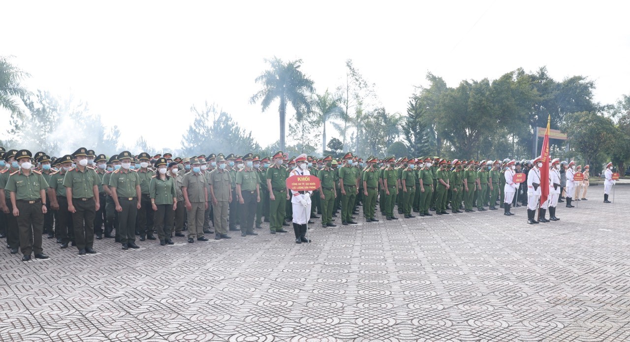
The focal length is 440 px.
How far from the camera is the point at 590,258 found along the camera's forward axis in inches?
290

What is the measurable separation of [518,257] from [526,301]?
2.60m

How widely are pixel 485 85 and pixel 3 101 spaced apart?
33912 millimetres

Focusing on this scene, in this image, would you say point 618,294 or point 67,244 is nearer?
point 618,294

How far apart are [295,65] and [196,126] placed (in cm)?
1395

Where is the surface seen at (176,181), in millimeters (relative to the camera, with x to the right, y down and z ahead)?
(-3240, 253, 10344)

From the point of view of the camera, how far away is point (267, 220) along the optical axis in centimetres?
1309

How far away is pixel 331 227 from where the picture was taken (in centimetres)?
1153

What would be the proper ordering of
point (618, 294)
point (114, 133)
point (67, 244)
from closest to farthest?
1. point (618, 294)
2. point (67, 244)
3. point (114, 133)

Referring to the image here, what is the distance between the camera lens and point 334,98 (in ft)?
134

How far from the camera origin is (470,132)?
37.6 metres

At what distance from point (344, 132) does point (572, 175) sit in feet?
81.2

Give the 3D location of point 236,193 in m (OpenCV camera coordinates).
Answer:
(-1.95, 0.56, 10.91)

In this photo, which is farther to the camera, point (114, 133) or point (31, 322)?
point (114, 133)

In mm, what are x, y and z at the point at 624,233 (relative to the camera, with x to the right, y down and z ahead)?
(7235, 1448, 10328)

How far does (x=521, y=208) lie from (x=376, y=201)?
7.06 m

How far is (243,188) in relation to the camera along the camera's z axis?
10.4m

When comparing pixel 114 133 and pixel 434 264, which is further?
pixel 114 133

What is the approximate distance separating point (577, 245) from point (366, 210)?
218 inches

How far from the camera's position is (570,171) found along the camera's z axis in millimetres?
18594

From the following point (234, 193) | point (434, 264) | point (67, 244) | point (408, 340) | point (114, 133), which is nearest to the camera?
point (408, 340)

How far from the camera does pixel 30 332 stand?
161 inches

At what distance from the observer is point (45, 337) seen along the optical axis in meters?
3.98
